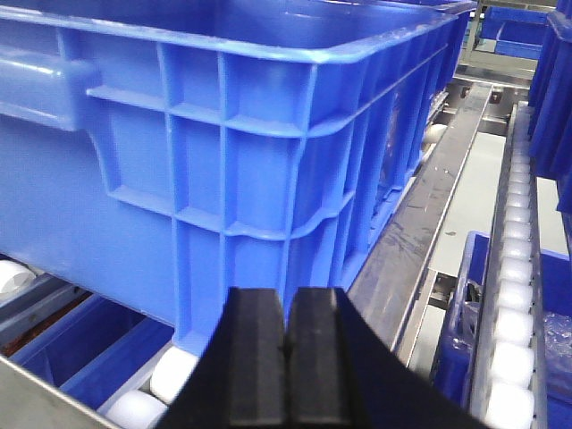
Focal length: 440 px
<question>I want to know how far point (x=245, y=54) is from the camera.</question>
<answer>0.153 metres</answer>
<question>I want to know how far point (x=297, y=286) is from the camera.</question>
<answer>0.226 metres</answer>
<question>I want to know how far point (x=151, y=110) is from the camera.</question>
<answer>0.188 metres</answer>
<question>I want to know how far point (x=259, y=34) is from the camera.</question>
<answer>0.546 metres</answer>
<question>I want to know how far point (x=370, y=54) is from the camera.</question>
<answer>0.187 metres</answer>
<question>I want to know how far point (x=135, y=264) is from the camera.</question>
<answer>0.246 metres</answer>
